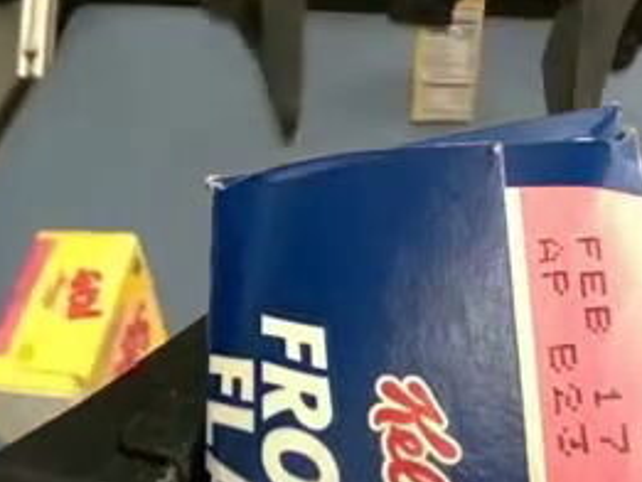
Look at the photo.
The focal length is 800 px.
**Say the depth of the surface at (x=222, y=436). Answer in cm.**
Roughly 6.9 centimeters from the viewpoint.

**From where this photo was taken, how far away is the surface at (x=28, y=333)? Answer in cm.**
Its depth is about 30.2 centimeters.

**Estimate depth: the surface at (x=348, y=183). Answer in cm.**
Depth: 7.1 centimeters.

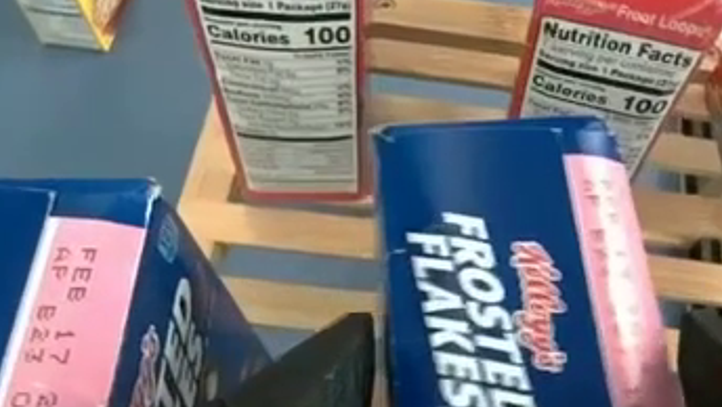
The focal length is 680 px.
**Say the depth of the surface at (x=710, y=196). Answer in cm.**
Roughly 24.2 centimeters from the viewpoint.

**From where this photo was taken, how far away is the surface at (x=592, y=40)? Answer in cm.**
Its depth is about 14.5 centimeters.

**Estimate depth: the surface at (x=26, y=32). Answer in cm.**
Depth: 51.0 centimeters.

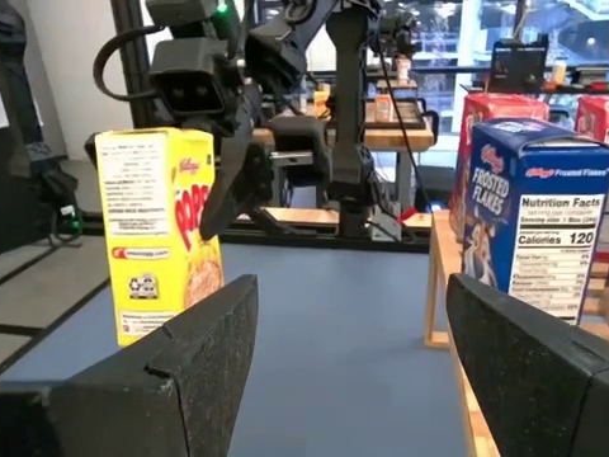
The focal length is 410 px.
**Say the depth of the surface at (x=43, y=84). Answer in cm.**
Roughly 388.4 centimeters from the viewpoint.

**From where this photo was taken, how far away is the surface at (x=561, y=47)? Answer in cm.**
Its depth is about 391.4 centimeters.

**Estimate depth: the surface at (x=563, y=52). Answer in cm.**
Depth: 392.8 centimeters.

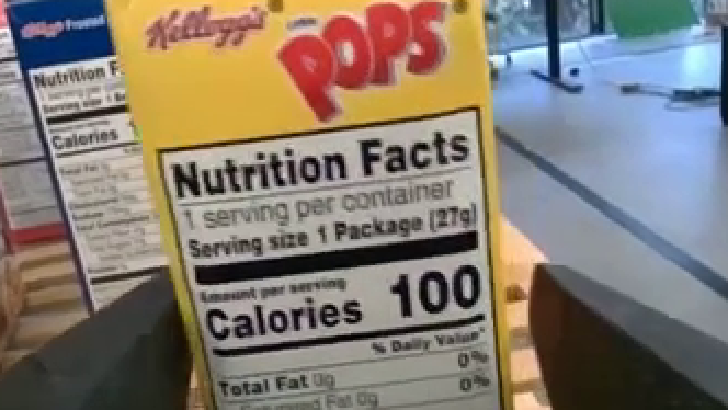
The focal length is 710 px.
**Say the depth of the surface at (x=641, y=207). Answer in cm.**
Roughly 275.0 centimeters from the viewpoint.

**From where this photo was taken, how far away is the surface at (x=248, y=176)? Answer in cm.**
Its depth is about 8.3 centimeters.

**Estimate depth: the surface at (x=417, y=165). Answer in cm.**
Depth: 8.5 centimeters.

